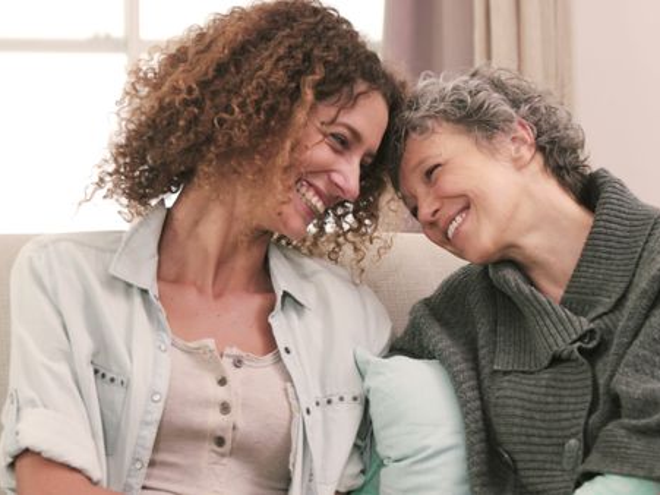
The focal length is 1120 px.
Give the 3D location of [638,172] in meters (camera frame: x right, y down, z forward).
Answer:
(0.81, -0.20, 2.91)

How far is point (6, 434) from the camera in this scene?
4.92ft

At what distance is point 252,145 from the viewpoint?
5.65 feet

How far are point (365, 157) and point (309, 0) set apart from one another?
0.27 m

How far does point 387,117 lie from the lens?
1.78 m

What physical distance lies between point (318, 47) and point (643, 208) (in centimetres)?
55

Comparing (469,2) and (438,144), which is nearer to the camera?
(438,144)

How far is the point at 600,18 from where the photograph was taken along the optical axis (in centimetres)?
293

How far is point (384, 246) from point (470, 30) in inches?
43.8

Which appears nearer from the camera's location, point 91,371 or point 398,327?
point 91,371

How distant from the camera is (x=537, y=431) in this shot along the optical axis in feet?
5.17

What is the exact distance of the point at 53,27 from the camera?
3213 mm

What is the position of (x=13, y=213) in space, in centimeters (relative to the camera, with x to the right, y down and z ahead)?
(-88, -10, 316)

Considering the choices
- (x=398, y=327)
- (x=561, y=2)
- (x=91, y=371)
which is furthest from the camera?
(x=561, y=2)

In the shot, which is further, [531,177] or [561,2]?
[561,2]

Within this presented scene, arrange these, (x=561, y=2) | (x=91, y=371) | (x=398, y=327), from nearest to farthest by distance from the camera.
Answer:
(x=91, y=371) → (x=398, y=327) → (x=561, y=2)

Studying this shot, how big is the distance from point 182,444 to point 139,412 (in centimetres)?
8

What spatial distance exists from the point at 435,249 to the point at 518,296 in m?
0.42

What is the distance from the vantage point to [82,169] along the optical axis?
3.15 metres

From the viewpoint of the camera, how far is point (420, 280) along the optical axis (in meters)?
2.02

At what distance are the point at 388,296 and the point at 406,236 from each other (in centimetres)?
15

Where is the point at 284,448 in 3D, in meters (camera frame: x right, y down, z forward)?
(-0.07, 0.30, 1.68)

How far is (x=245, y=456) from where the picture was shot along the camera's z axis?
1658mm
